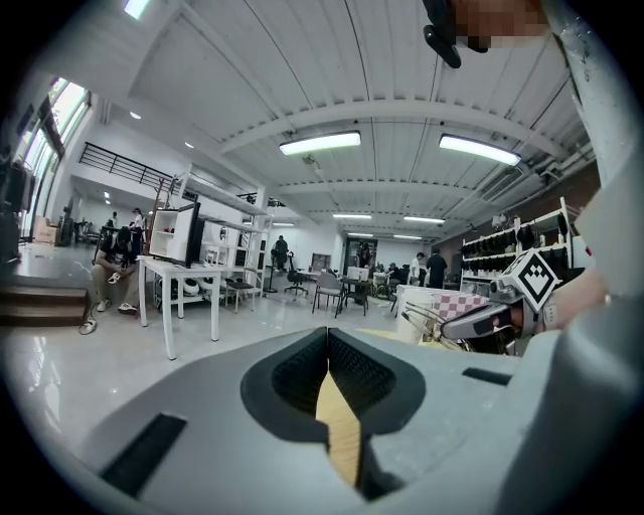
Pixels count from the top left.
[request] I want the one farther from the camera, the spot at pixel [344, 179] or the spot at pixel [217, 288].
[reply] spot at pixel [344, 179]
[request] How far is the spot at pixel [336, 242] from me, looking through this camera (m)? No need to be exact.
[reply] 4.8
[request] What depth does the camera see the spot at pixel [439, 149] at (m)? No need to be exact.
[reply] 1.7
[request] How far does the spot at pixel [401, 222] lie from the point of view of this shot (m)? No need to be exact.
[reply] 4.7
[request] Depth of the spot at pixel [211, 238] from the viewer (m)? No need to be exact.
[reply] 5.1
